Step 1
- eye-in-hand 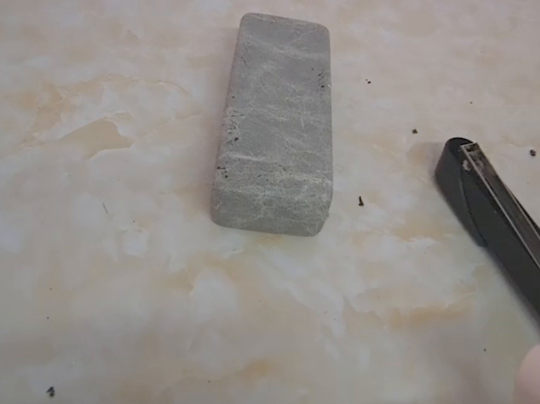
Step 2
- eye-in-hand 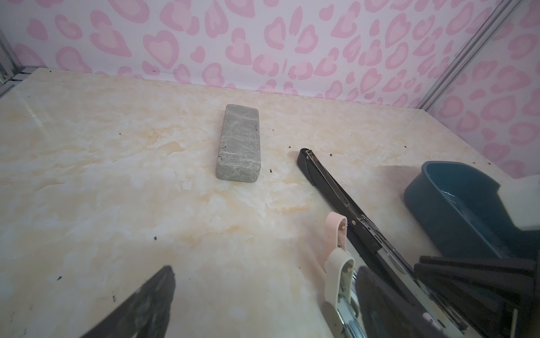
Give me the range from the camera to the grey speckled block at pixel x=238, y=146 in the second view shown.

0.299m

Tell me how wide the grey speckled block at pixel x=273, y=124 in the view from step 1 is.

0.065m

